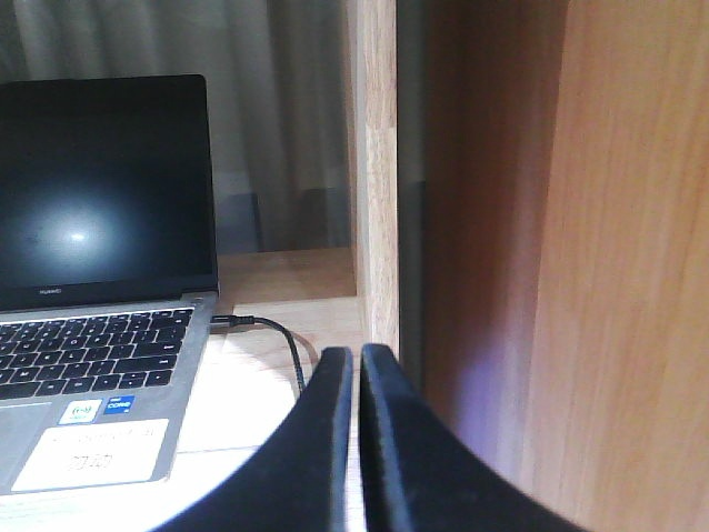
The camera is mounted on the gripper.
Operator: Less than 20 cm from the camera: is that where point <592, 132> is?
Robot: no
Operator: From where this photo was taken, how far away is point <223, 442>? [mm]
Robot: approx. 385 mm
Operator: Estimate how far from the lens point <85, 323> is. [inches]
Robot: approx. 19.3 in
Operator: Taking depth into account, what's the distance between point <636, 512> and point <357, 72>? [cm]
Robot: approx. 28.7 cm
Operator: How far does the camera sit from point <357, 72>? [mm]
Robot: approx. 297 mm
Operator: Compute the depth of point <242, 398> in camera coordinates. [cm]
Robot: approx. 41.2 cm
